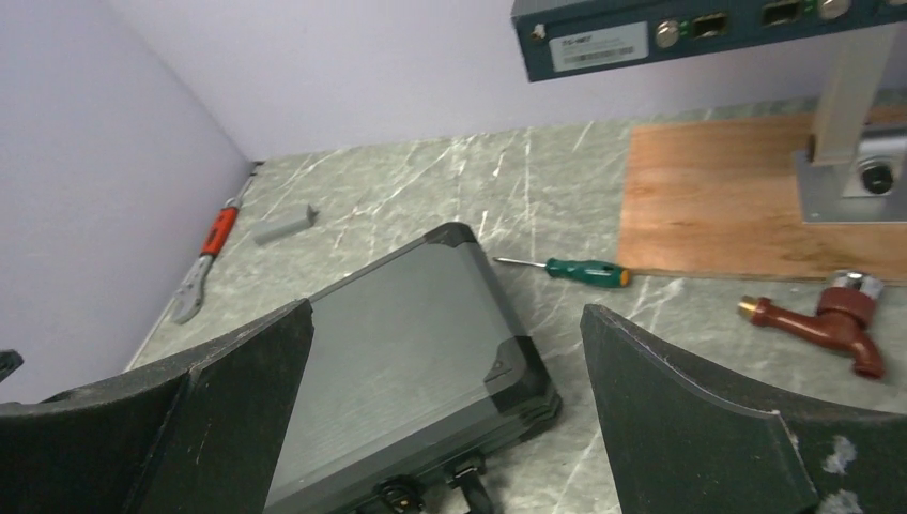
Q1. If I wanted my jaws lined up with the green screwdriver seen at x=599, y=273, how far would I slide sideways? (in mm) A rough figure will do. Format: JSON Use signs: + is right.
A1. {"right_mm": 149}

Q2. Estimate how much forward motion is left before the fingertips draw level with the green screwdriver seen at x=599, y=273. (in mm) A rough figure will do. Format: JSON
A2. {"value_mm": 216}

